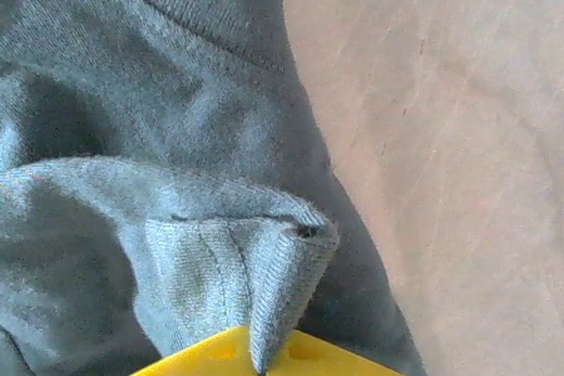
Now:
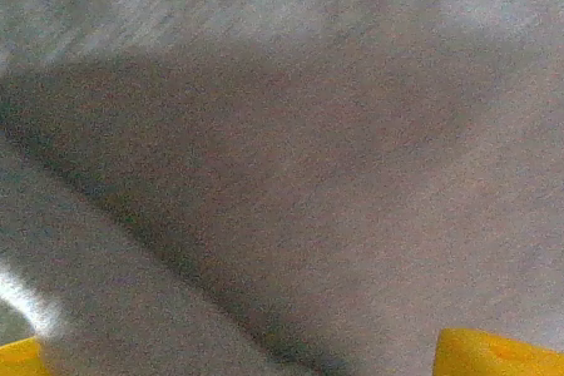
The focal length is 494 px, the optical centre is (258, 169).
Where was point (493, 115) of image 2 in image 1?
out of view
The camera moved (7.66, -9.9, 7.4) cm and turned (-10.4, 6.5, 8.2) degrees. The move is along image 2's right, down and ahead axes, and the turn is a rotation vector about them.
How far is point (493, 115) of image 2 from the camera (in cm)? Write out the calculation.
In image 1: out of view, so can't triangulate
Depth by eye ~ 11.3 cm
